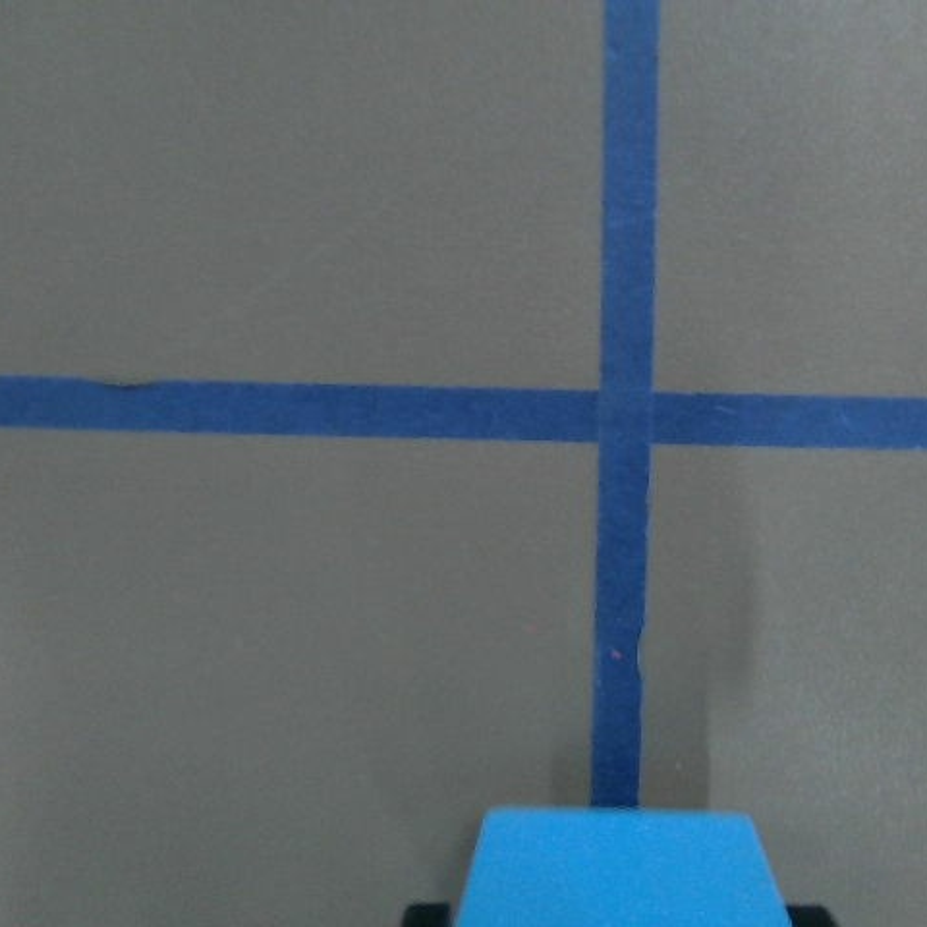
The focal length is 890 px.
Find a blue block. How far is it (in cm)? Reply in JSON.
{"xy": [551, 868], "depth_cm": 14.3}
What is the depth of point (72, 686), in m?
0.178
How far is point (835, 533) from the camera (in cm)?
17.1
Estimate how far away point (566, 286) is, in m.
0.166
